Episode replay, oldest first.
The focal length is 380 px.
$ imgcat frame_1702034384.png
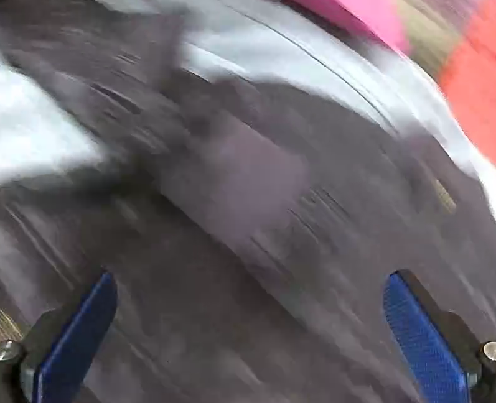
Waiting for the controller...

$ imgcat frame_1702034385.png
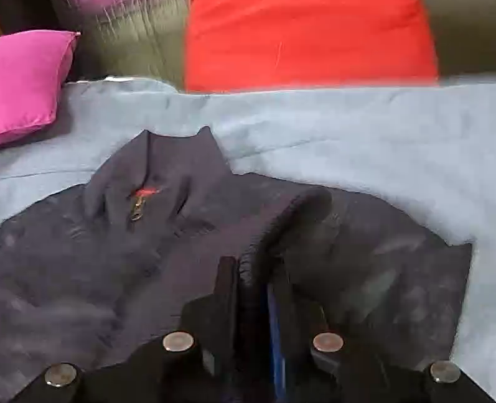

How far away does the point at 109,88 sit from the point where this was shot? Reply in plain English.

From the lens, the point at 109,88 is about 20.8 inches away.

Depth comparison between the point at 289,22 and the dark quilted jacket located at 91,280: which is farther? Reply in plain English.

Between the dark quilted jacket located at 91,280 and the point at 289,22, the one that lies farther from the camera is the point at 289,22.

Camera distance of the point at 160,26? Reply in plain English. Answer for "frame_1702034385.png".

Relative to the camera, the point at 160,26 sits at a depth of 32.4 inches.

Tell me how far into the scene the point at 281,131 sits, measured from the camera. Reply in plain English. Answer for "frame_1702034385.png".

The distance between the lens and the point at 281,131 is 17.5 inches.

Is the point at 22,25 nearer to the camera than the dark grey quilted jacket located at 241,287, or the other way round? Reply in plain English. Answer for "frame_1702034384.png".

Of the dark grey quilted jacket located at 241,287 and the point at 22,25, the lower depth value goes to the dark grey quilted jacket located at 241,287.

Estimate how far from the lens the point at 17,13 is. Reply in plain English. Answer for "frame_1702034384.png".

The camera depth at the point at 17,13 is 13.3 inches.

